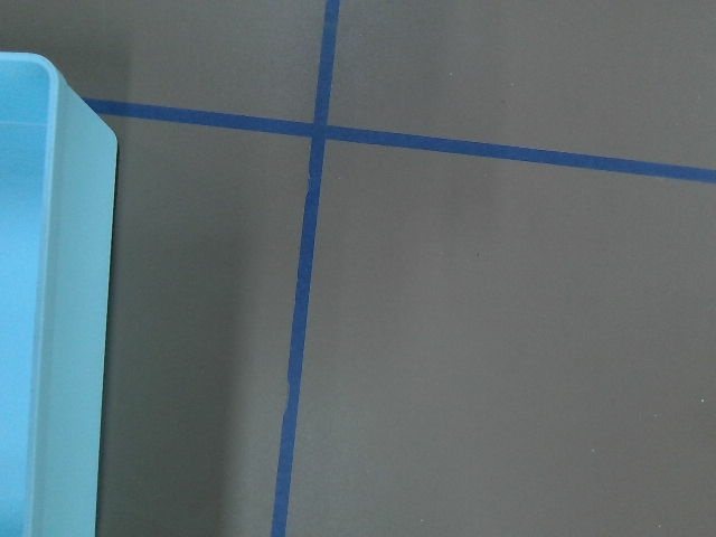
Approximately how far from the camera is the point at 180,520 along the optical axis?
1.250 ft

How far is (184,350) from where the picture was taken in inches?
14.99

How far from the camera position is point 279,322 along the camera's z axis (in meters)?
0.386

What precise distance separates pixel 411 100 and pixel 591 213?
16.5 cm

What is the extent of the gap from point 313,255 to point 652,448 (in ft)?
1.005

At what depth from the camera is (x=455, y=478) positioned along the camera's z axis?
395 millimetres

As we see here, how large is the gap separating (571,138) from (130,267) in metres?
0.349

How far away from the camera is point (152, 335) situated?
0.379 meters

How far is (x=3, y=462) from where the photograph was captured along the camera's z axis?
36.3 cm

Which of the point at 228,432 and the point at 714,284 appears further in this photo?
the point at 714,284

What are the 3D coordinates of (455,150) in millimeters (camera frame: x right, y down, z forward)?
(75, -89, 395)

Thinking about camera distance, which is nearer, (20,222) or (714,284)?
(20,222)

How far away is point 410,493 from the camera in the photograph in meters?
0.393

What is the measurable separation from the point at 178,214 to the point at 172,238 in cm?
1.9

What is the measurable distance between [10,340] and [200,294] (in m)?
0.135

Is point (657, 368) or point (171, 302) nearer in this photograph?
point (171, 302)

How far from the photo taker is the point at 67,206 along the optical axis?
29.5 centimetres

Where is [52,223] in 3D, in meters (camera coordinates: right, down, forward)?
(-0.163, -0.023, 0.274)

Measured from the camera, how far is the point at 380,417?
39.1cm

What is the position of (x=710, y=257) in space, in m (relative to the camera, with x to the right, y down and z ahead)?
(0.281, -0.007, 0.410)

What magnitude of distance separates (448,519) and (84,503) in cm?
26.0
